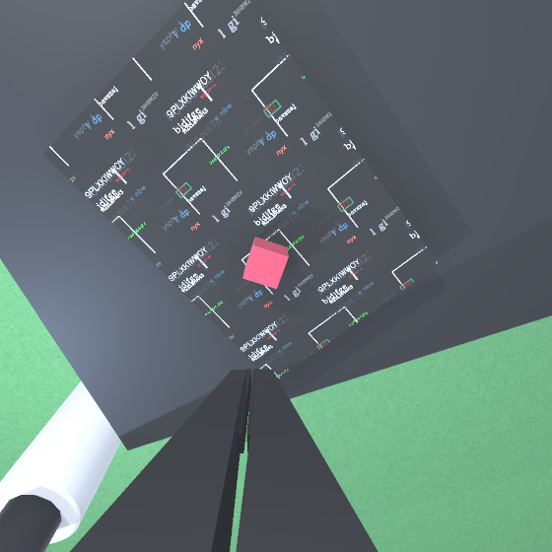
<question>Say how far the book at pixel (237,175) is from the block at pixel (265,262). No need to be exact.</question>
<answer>6 cm</answer>
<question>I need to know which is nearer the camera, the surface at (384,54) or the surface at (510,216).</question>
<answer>the surface at (384,54)</answer>
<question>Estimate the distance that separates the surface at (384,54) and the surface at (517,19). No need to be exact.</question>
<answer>9 cm</answer>
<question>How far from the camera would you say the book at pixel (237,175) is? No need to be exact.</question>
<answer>25 cm</answer>
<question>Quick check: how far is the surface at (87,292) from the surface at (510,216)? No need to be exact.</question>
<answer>35 cm</answer>
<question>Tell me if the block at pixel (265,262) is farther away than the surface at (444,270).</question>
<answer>nope</answer>
